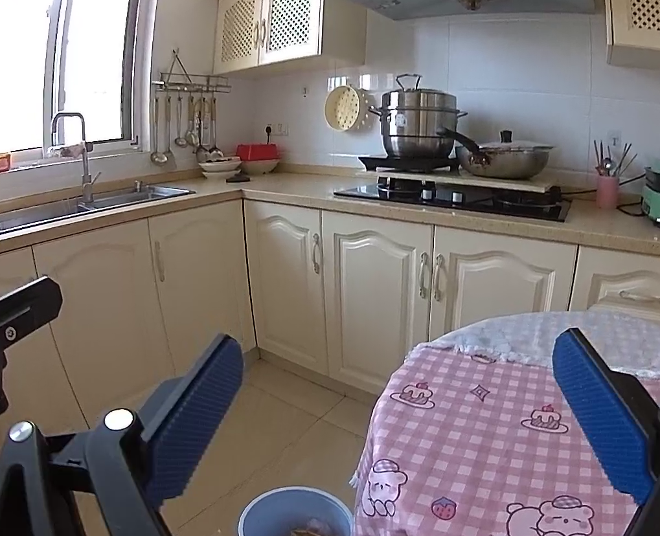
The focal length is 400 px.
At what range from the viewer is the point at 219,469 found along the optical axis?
1.157 m

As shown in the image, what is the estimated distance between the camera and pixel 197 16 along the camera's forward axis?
5.547ft

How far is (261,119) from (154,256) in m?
1.206

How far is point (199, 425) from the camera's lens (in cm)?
9.2

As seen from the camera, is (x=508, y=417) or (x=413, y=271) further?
(x=413, y=271)

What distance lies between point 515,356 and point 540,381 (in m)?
0.066

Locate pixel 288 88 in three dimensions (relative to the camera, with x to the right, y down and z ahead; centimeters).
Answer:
(-24.6, -94.3, 197.9)

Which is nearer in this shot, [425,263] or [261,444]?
[425,263]

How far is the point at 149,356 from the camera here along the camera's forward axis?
1317 millimetres

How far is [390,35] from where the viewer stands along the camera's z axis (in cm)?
155.2

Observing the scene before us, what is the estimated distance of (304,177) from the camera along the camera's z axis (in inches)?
73.11

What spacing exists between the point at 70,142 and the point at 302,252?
112.2 cm

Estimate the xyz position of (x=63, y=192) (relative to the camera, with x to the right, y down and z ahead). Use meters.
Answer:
(-1.103, -0.261, 1.349)

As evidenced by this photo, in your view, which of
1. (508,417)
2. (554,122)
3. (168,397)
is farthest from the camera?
(554,122)

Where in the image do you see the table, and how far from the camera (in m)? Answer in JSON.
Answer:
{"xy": [525, 438], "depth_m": 0.357}

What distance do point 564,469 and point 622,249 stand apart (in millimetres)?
708

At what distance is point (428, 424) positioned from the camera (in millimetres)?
402

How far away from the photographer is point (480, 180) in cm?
108.9
